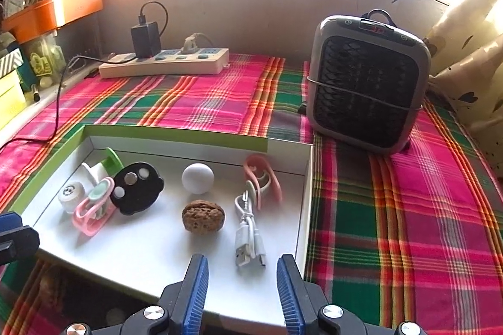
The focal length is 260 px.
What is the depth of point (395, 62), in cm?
17.6
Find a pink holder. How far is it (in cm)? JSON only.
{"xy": [92, 210], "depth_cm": 18.0}
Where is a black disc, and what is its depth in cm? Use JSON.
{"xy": [137, 187], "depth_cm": 20.0}
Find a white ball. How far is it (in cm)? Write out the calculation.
Pixel: (198, 177)
Endpoints: (182, 185), (212, 172)
Size in pixels = √((212 − 182)² + (185 − 172)²) = 33 px
Actual size ≈ 2.6 cm
Distance = focal length × actual size ÷ size in pixels = 260 × 2.6 ÷ 33 = 20.5 cm
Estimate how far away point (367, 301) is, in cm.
15.2
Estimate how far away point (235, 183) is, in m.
0.223
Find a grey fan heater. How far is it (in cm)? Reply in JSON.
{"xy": [366, 88], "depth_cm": 20.6}
